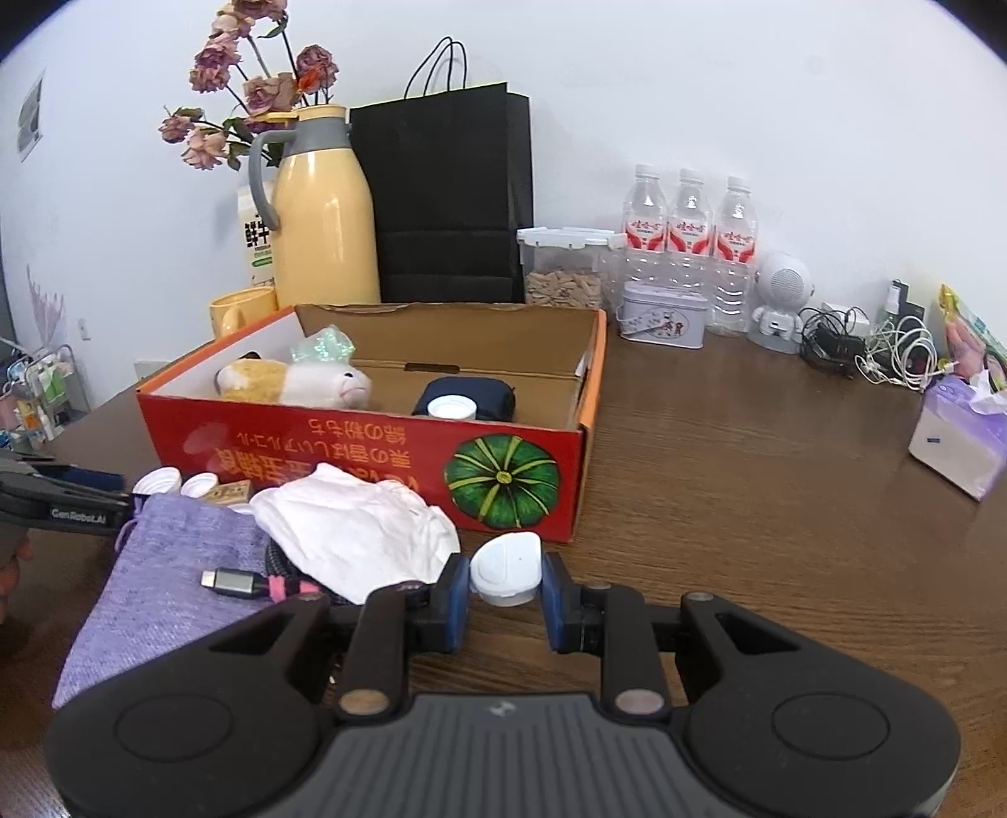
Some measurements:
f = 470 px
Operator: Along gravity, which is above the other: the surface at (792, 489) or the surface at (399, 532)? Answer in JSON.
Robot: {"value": "surface at (399, 532)"}
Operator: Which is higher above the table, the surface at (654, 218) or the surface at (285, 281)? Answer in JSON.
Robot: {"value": "surface at (654, 218)"}
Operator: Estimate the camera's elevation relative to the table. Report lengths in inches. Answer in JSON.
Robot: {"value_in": 6.8}
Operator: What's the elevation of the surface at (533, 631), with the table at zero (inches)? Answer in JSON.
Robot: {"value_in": 0.0}
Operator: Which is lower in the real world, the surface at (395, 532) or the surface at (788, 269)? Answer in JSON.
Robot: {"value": "surface at (395, 532)"}
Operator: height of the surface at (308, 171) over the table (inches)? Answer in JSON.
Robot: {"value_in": 8.8}
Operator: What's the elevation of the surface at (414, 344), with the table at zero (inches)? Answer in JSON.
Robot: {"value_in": 1.1}
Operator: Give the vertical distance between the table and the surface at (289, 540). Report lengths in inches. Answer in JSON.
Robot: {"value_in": 1.5}
